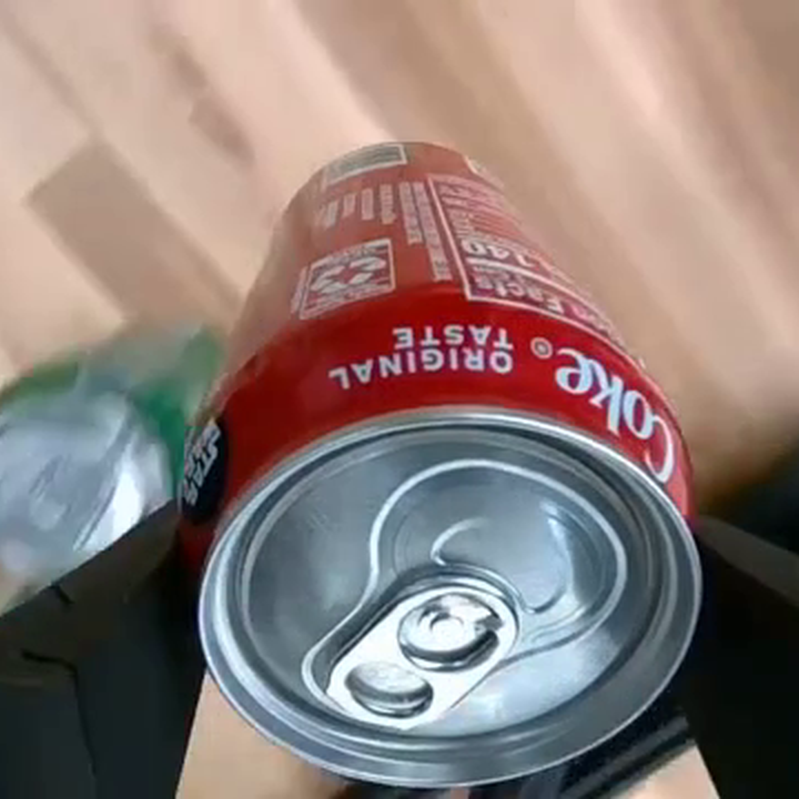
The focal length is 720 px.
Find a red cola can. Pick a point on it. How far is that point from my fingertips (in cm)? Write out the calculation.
Where the fingertips would meet: at (446, 521), depth ~ 10.9 cm
Red cola can: at (453, 444), depth ~ 7.2 cm
Ahead = object depth - fingertip depth = 7.2 - 10.9 = -3.7 cm
Right of the fingertips ~ -0.3 cm
Down from the fingertips ~ -1.4 cm
Straight-line distance = sqrt(ahead**2 + right**2 + down**2) = sqrt((-3.7)**2 + (-0.3)**2 + (-1.4)**2) = 4.0 cm
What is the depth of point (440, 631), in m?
0.080
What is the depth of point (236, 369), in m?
0.086
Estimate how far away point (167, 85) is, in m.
0.287
